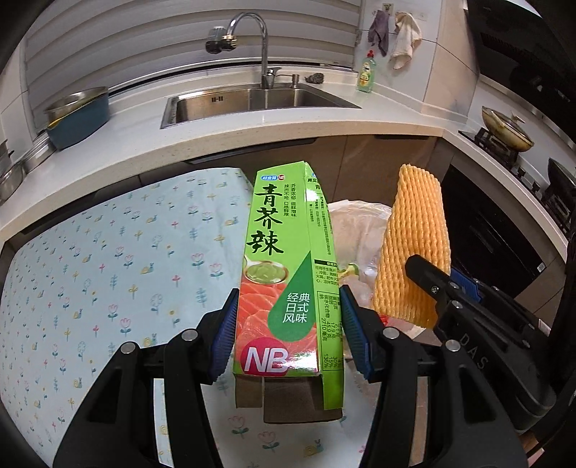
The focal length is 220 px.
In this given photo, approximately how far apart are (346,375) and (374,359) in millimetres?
147

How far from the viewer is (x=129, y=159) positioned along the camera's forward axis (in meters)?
0.317

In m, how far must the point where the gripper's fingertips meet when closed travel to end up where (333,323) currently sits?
0.038

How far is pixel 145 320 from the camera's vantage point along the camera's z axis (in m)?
0.197

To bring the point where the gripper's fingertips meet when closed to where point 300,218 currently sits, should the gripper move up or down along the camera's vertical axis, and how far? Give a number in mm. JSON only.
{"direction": "up", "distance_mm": 44}

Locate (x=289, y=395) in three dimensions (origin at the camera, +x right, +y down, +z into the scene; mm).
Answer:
(0, 74, 82)

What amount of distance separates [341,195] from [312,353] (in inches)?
25.58

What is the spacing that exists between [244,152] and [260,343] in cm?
40.9

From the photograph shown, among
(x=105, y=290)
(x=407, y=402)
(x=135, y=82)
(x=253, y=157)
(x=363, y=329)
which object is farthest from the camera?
(x=135, y=82)

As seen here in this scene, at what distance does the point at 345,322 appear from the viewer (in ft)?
0.321

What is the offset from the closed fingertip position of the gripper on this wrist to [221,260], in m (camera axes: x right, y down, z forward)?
(-0.081, -0.001, 0.130)

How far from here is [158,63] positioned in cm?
58.2

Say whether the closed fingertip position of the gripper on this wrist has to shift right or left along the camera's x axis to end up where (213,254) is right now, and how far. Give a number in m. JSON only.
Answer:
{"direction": "left", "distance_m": 0.094}

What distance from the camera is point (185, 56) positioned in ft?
2.018

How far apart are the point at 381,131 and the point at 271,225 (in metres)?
0.562

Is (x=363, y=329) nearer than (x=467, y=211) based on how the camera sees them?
Yes

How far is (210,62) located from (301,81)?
16.62 inches

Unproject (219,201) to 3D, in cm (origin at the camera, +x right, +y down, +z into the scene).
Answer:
(-10.9, -5.1, 33.6)

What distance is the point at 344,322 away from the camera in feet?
0.325

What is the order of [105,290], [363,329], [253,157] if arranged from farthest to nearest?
[253,157]
[105,290]
[363,329]

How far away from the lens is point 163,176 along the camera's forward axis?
385mm

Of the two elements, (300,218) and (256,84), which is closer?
(300,218)

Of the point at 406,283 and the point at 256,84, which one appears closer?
the point at 406,283

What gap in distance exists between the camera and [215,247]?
10.78 inches

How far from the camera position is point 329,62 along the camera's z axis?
0.885 meters

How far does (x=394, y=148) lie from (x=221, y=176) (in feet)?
1.848

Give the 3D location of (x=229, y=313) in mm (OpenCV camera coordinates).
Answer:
(-27, 36, 93)
